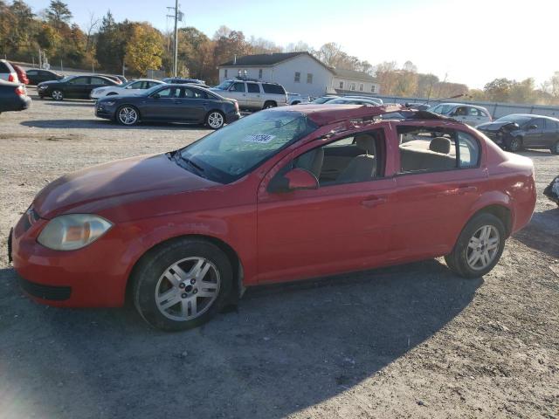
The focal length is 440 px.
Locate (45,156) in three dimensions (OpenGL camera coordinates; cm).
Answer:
(-466, 105, -874)

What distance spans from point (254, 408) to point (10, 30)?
72.5m

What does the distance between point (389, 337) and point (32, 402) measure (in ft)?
7.96

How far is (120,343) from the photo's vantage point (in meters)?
3.08

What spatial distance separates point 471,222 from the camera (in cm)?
435

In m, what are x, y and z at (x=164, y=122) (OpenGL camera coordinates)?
(-4.27, 3.23, -16.30)

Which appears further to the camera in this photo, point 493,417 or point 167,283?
point 167,283

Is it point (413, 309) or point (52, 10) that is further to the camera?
point (52, 10)

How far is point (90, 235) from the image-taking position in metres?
2.91

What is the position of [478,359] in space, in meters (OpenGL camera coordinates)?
(1.45, -1.09, -3.20)

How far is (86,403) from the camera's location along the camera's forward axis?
2.48 meters

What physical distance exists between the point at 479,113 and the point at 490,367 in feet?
64.7

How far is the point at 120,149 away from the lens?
10.2 meters

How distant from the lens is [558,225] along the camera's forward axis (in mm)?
6891

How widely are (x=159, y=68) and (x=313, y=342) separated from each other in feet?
209

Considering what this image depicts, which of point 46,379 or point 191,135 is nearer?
point 46,379

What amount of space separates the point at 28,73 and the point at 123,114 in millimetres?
18898

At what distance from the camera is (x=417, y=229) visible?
4.00 meters

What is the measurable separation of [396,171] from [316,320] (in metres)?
1.46

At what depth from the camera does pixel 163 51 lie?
6331 centimetres

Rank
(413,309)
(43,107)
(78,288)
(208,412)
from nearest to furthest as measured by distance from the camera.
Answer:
(208,412) < (78,288) < (413,309) < (43,107)

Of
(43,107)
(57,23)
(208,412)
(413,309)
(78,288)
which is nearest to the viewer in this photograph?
(208,412)

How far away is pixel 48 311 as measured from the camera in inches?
134
